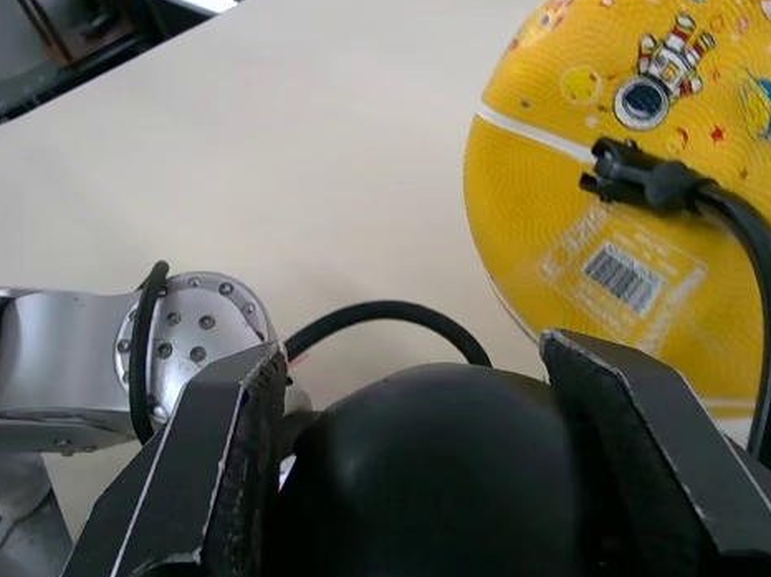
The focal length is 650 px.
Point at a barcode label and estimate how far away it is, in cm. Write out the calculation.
Location: (612, 267)
Endpoints: (595, 254), (653, 298)
Apparent size = √((653 - 595)² + (298 - 254)²) = 73 px
Physical size ≈ 2.3 cm
Distance from the camera = focal length × physical size / apparent size = 650 × 2.3 / 73 = 20.5 cm
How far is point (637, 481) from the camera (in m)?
0.069
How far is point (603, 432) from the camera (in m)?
0.078
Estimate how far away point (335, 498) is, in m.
0.077
